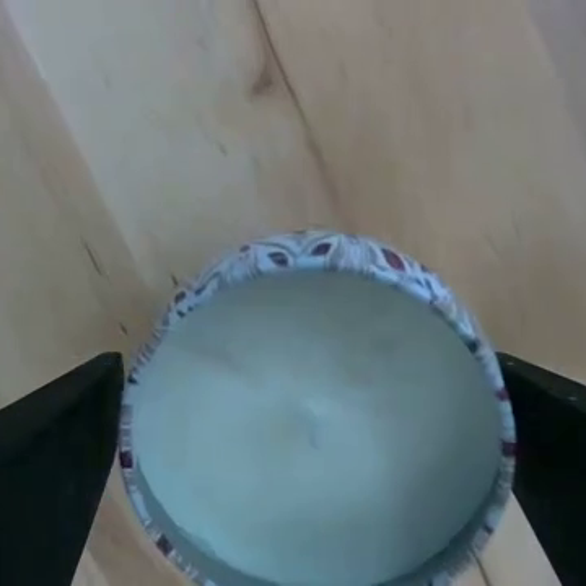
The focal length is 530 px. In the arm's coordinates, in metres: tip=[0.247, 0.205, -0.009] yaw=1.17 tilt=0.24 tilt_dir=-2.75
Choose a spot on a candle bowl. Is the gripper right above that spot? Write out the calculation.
Candle bowl: at (316, 432)
Where the gripper would land: (315, 378)
Gap right in the image ≈ 0.002 m
Gap up in the image ≈ 0.000 m
Image right, in the arm's axes = (cos(yaw), sin(yaw)) = (cos(1.17), sin(1.17)) = (0.390, 0.921)
Image up, in the arm's axes = (-sin(yaw), cos(yaw)) = (-0.921, 0.390)
Move = gap right · image right + gap up · image up = 0.002 · (0.390, 0.921) + 0.000 · (-0.921, 0.390) = (0.001, 0.002) m
New position = tip + move = (0.247, 0.205) + (0.001, 0.002) = (0.248, 0.207) m
Distance to move = √(0.001² + 0.002²) = 0.002 m
Lined up (within 0.02 m)? 0.002 < 0.02, so yes
